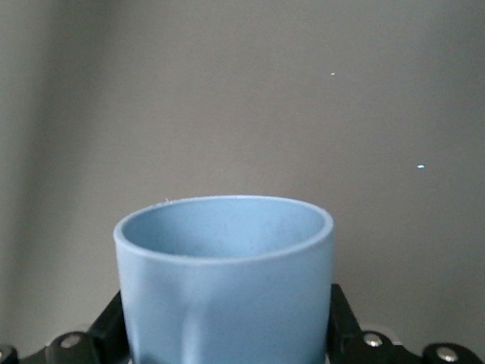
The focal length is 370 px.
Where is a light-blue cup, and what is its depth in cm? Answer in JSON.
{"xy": [225, 275], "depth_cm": 9.7}
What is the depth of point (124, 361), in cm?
13.3
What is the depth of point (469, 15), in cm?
39.3
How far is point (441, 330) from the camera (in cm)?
47.9
